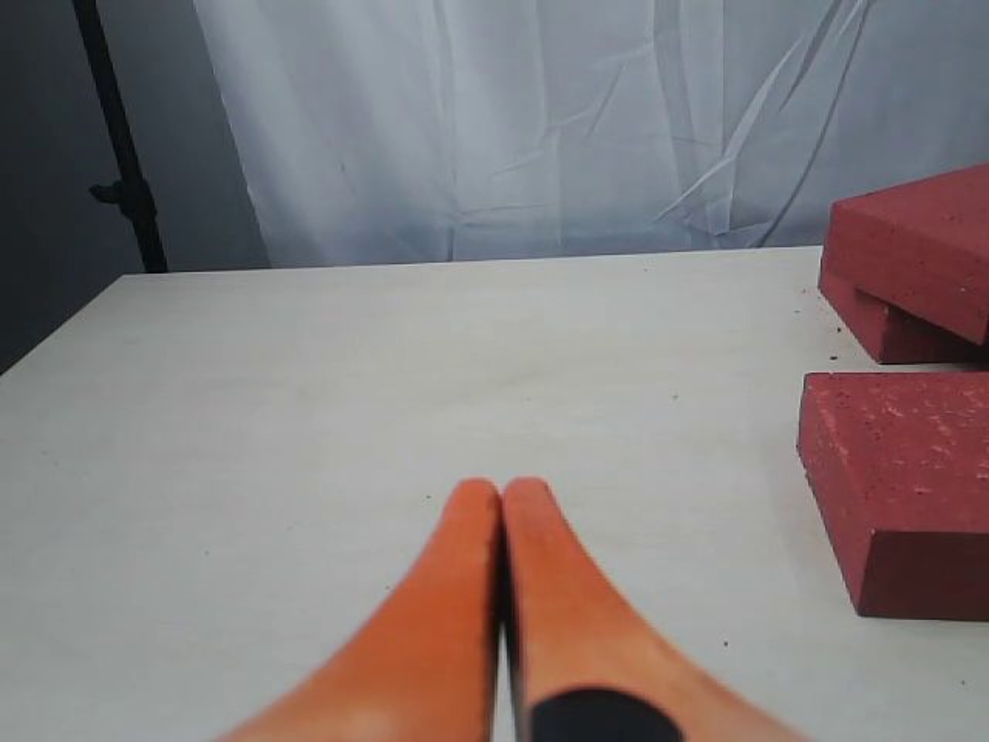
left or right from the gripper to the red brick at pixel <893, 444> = right
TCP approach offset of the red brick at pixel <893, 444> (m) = 0.205
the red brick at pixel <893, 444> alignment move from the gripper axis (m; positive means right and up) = (0.179, -0.095)
